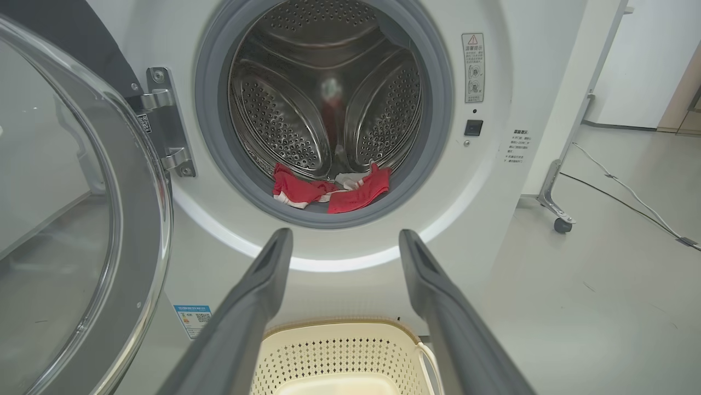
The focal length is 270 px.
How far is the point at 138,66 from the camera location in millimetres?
299

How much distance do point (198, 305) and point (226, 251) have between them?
0.457ft

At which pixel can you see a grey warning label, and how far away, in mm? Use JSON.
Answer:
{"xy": [473, 67], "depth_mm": 312}

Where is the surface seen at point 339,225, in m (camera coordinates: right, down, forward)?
(-0.015, 0.024, 0.432)

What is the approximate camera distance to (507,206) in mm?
404

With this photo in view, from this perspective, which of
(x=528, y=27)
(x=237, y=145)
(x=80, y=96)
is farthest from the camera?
(x=237, y=145)

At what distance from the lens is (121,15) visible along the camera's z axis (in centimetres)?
26.6

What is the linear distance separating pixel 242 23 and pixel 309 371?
1.768 ft

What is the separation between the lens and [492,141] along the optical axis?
0.350 metres

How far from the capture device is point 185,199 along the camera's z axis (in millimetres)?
389

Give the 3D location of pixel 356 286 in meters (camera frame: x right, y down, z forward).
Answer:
(0.013, 0.139, 0.496)

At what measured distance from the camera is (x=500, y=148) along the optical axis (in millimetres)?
351

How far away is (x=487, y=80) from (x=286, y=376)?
0.555m

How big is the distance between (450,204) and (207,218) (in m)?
0.373

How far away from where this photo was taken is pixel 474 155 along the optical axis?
0.365 metres

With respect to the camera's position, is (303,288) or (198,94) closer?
(198,94)

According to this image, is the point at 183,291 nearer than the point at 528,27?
No

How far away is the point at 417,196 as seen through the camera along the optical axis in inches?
16.13
